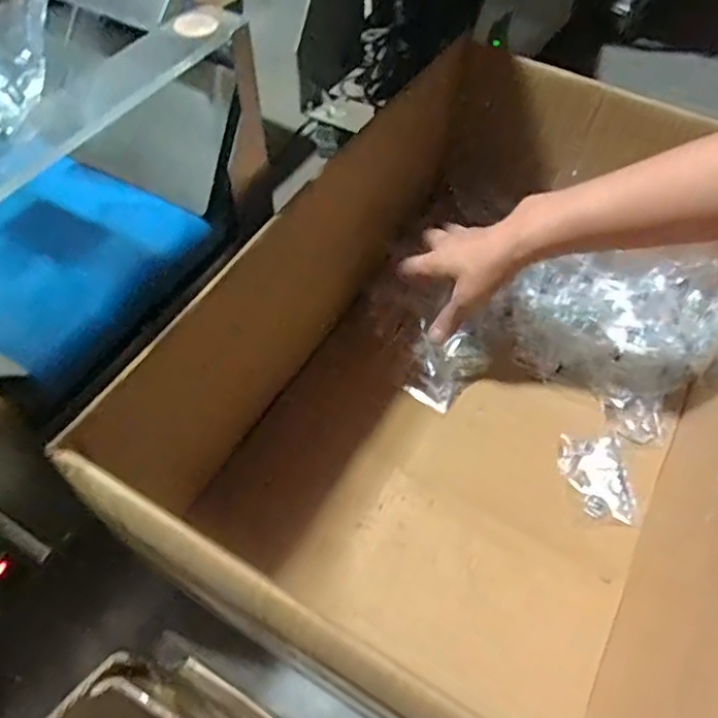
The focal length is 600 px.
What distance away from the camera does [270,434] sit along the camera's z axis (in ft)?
1.825

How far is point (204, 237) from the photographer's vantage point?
423 millimetres

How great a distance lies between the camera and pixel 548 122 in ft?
2.064

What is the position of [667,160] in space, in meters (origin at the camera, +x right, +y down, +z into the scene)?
(0.198, -0.127, 0.382)

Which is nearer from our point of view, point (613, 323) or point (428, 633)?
point (428, 633)

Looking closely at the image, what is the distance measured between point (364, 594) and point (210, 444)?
0.184 meters

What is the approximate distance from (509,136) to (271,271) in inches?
11.99

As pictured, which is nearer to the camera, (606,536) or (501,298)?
(606,536)

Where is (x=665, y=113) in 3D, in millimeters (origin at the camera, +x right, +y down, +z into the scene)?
(281, -224, 545)

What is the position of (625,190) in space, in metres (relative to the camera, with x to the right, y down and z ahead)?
(0.180, -0.114, 0.402)

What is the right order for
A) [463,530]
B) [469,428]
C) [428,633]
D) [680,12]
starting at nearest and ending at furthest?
[428,633] → [463,530] → [469,428] → [680,12]

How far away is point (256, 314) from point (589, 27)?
0.860 meters

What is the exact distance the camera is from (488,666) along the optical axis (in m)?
0.479

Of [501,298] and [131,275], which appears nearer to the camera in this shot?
[131,275]

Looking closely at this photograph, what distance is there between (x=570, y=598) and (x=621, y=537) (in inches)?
2.94

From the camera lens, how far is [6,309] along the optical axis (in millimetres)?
362

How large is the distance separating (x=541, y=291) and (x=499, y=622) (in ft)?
1.109

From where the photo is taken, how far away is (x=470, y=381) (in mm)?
622

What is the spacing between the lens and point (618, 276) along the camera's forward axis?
64.4 centimetres

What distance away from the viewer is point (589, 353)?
24.77 inches

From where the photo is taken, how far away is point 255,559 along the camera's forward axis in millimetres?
488

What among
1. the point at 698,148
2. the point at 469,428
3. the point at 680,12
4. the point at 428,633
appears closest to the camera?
the point at 698,148

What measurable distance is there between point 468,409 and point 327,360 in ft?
0.503
